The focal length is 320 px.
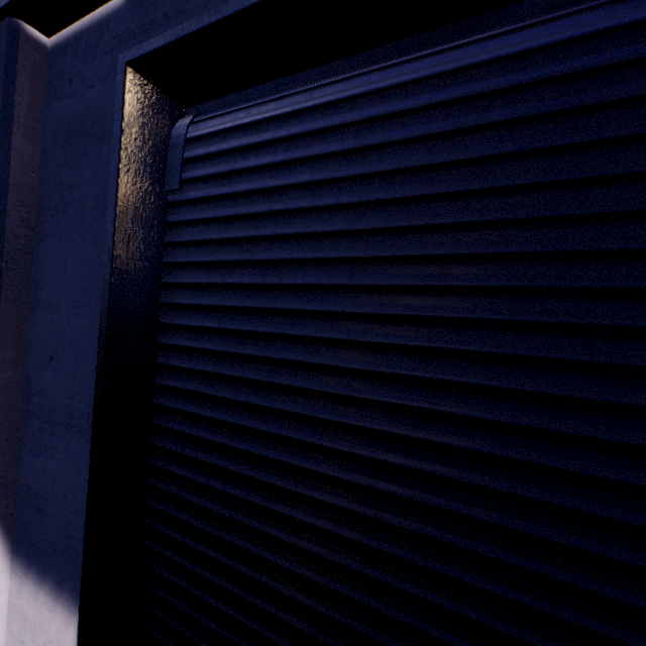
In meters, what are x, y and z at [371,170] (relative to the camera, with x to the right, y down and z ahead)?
(0.24, -0.74, 1.57)

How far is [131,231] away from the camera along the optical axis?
199 centimetres

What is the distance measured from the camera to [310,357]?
1.68 m

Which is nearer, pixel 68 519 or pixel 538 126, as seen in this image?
pixel 538 126

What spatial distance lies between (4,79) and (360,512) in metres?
3.57

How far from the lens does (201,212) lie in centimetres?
205

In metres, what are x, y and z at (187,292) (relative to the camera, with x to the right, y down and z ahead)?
(-0.88, -0.20, 2.09)

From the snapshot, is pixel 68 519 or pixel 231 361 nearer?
pixel 231 361

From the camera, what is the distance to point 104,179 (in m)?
2.03

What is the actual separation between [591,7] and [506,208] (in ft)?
2.65

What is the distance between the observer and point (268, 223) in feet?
5.98

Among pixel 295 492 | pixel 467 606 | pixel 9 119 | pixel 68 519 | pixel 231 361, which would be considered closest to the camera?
pixel 467 606

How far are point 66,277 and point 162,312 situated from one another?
0.69 metres

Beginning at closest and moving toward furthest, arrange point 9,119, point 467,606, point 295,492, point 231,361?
point 467,606, point 295,492, point 231,361, point 9,119

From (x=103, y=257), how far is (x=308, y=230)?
1.32m

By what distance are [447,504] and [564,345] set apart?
0.80 m

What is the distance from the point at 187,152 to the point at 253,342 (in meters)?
1.36

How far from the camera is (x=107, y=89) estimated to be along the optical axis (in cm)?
205

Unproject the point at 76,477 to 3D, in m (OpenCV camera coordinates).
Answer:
(-1.57, 0.99, 2.06)

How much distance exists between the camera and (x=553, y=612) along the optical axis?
1202 mm

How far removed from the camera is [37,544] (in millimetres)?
2229

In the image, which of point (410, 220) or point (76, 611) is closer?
point (410, 220)

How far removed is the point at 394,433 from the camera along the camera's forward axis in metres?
1.48
